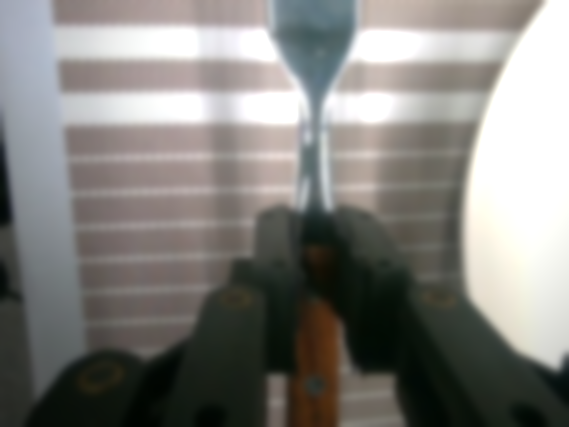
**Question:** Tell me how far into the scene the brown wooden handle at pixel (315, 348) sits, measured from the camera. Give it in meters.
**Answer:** About 0.090 m.

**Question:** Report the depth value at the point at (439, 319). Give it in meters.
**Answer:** Estimated at 0.065 m.

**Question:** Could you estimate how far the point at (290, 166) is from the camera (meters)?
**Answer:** That's 0.150 m.

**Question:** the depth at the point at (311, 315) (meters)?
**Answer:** It's roughly 0.092 m from the lens.

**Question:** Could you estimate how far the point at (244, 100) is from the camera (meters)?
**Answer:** Maybe 0.143 m.

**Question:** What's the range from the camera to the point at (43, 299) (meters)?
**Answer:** It's about 0.150 m away.

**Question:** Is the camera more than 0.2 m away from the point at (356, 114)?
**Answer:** No

